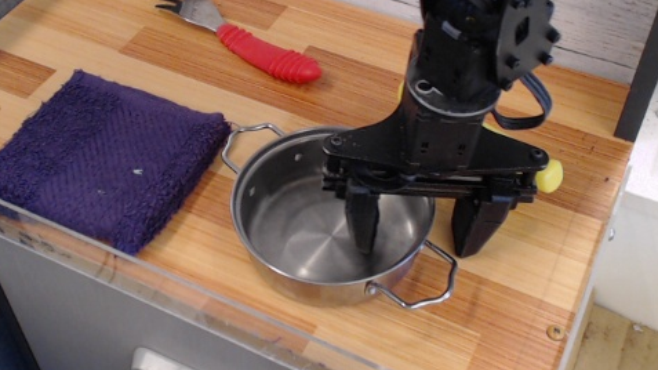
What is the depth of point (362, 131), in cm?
38.9
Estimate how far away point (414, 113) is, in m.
0.363
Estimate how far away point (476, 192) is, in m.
0.398
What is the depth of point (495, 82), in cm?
33.3
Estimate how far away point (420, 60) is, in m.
0.346
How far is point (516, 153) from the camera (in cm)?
38.7
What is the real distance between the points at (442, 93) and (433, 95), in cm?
0.4
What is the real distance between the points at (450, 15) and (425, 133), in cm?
5.7
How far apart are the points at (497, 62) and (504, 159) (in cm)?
7.8
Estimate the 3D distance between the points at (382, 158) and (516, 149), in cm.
6.4
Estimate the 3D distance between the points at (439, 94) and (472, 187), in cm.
6.9
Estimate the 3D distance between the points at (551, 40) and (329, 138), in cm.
10.8
